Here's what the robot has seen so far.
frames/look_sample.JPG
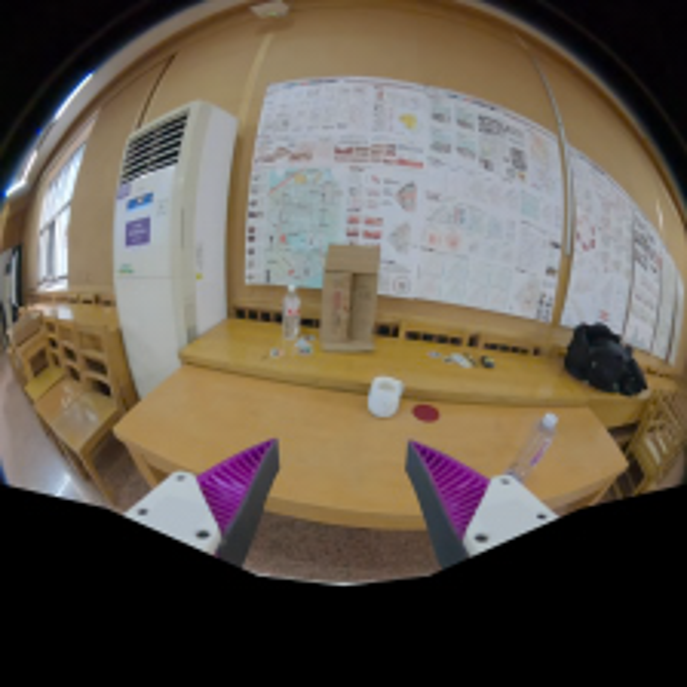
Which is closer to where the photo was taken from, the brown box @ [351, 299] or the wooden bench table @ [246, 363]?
wooden bench table

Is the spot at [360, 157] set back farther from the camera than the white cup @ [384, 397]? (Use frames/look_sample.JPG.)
yes

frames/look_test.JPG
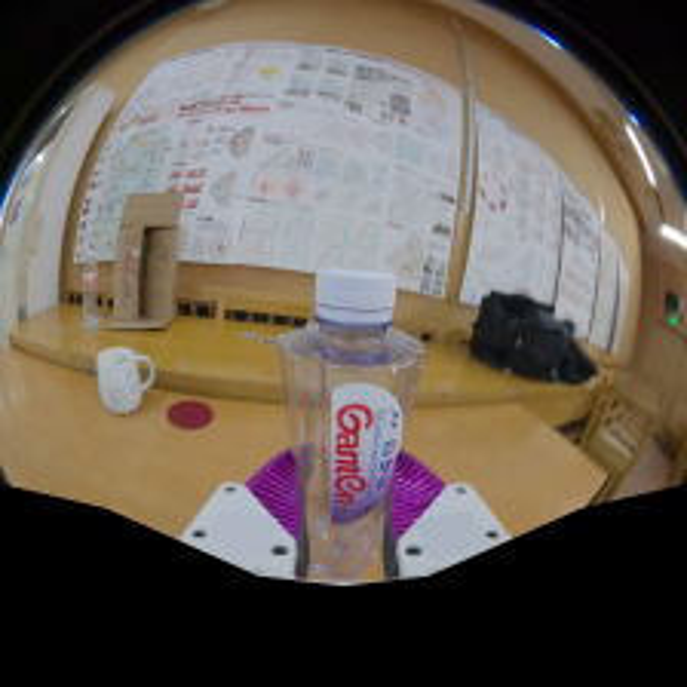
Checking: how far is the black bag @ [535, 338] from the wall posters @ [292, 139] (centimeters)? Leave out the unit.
112.7

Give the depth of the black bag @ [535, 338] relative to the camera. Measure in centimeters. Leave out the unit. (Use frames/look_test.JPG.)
76.7

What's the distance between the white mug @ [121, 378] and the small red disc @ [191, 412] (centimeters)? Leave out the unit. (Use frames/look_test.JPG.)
14.8

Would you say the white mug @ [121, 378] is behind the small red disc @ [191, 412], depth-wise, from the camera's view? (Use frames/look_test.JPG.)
no

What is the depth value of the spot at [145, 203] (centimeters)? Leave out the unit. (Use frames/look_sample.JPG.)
75.5

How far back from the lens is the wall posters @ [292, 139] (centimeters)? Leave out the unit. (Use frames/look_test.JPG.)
75.6

